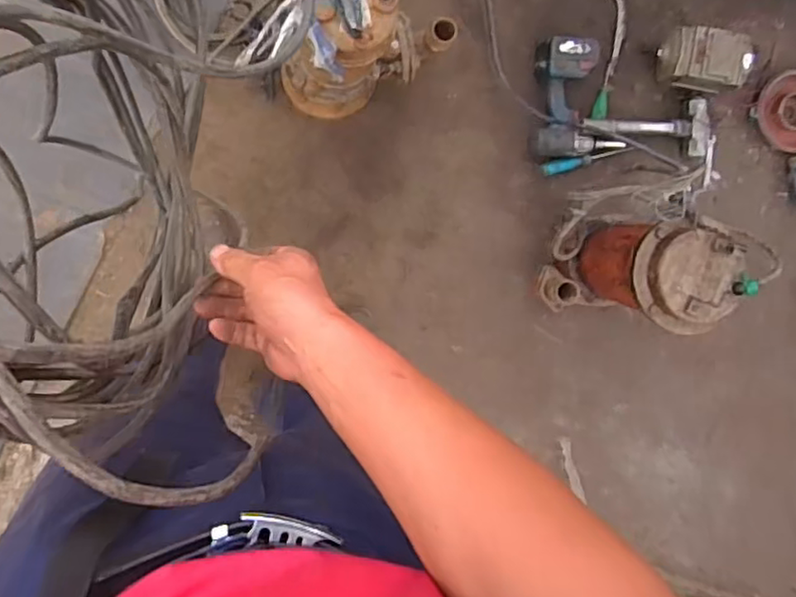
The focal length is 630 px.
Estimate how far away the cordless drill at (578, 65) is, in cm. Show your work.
Endpoints: (577, 36), (577, 157)
True size ≈ 24.9 cm
Size in the image = 157 - 36 = 121 px
Depth = focal length · true size / size in the image = 630 · 24.9 / 121 = 129.6 cm
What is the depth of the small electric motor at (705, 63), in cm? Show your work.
Endpoints: (656, 52), (753, 65)
True size ≈ 20.8 cm
Size in the image = √((753 - 656)² + (65 - 52)²) = 98 px
Depth = focal length · true size / size in the image = 630 · 20.8 / 98 = 133.7 cm
